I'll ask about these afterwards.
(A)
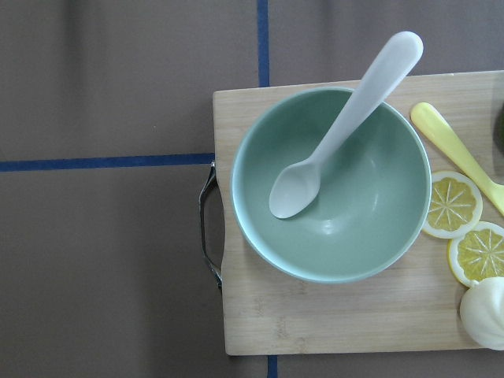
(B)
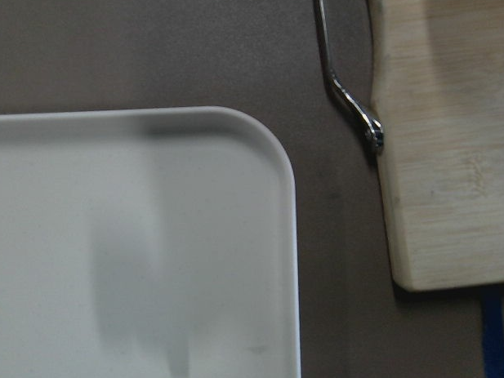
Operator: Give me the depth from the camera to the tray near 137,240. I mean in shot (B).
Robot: 0.168 metres
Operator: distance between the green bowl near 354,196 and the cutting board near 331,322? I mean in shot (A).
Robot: 0.115 metres
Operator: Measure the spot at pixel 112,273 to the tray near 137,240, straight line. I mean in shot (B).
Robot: 0.019 metres
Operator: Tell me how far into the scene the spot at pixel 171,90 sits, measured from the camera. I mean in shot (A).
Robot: 0.347 metres
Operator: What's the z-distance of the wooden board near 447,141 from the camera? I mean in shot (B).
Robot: 0.149 metres
